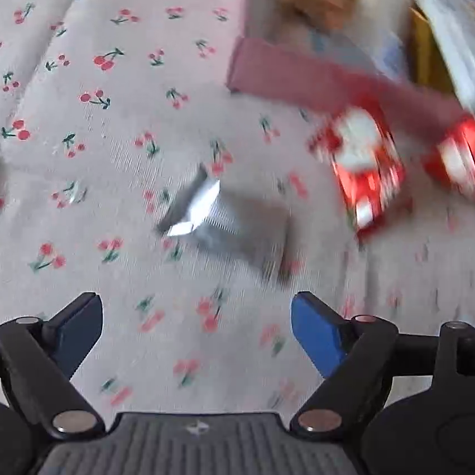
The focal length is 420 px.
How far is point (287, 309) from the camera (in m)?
0.176
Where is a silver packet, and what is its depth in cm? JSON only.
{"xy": [229, 222], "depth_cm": 18.7}
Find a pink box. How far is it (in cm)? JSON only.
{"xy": [266, 69], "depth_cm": 19.4}
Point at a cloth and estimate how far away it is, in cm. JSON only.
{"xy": [21, 94], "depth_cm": 19.7}
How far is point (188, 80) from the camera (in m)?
0.210
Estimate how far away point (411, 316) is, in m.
0.183
